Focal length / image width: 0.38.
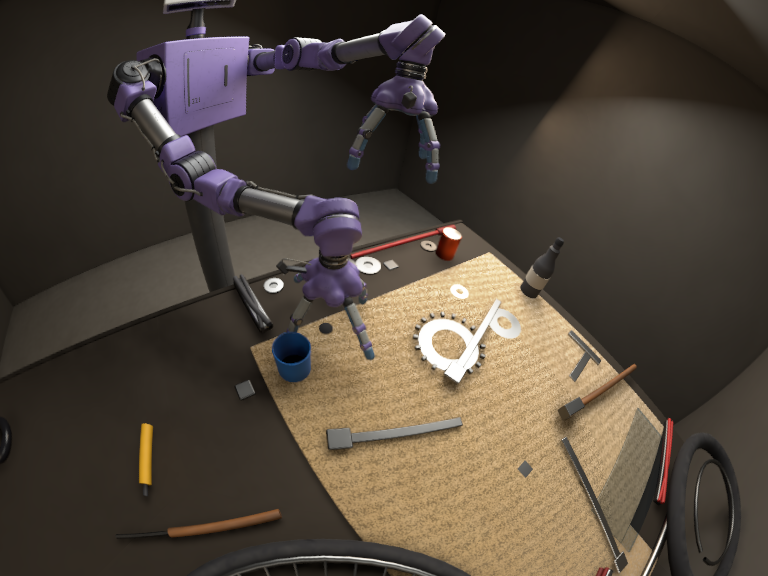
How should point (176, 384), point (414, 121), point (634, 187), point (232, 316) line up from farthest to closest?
point (414, 121), point (634, 187), point (232, 316), point (176, 384)

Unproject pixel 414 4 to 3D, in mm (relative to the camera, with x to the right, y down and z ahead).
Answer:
(260, -2418, 1620)

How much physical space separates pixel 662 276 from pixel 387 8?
9.191ft

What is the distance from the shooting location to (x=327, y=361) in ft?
2.12

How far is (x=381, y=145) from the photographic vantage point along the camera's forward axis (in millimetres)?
2592

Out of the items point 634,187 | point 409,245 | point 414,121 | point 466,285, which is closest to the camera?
point 466,285

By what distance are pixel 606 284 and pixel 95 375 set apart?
8.374ft

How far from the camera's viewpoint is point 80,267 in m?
1.41

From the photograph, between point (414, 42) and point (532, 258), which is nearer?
point (414, 42)

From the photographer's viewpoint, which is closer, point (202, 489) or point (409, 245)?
point (202, 489)

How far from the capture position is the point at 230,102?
2.437ft

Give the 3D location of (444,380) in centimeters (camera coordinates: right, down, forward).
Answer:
(14.5, 22.2, 66.3)

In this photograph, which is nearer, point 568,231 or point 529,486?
point 529,486

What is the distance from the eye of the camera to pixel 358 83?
1.99m

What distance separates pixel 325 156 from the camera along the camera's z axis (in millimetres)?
2334

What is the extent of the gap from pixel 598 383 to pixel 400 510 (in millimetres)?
720

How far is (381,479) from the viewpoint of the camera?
0.47m

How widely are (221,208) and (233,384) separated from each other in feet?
1.26

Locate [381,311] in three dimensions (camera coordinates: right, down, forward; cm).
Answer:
(-0.7, 6.4, 78.7)

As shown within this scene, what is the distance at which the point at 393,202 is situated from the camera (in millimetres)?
2853

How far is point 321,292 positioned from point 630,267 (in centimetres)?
193.5

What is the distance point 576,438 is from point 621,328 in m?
1.53

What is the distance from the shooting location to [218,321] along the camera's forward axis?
26.29 inches
